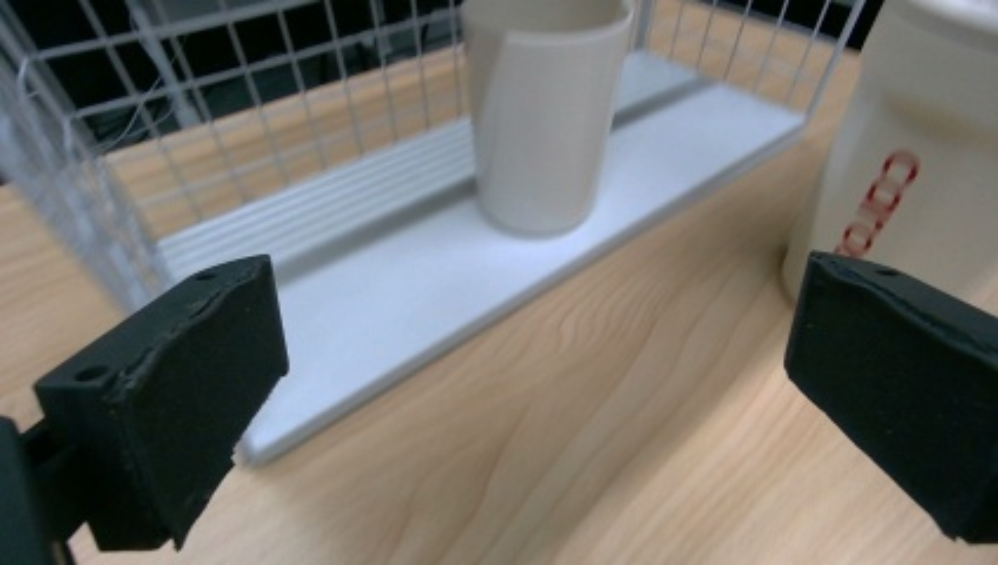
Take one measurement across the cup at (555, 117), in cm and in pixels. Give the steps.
True span ~ 6.1 cm
Edges: (474, 117), (610, 117)
Span in the image = 610 - 474 = 136 px
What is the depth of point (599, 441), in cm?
20.7
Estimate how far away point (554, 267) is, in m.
0.258
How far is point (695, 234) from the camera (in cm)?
29.8
